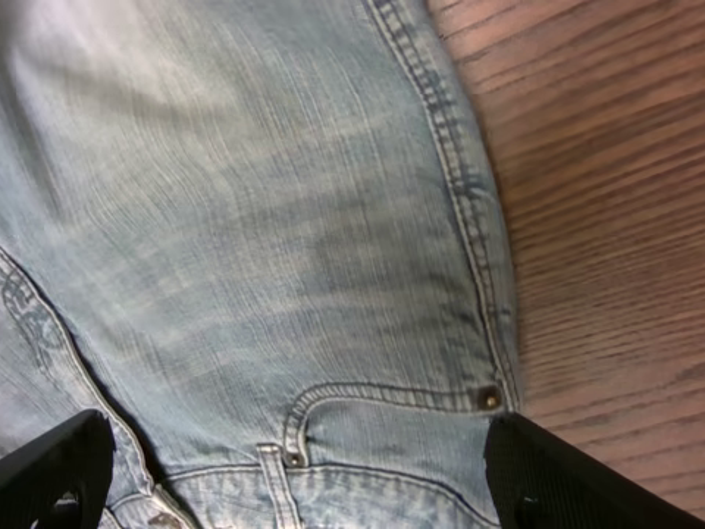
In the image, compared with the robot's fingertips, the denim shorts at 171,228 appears higher.
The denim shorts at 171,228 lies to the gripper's left.
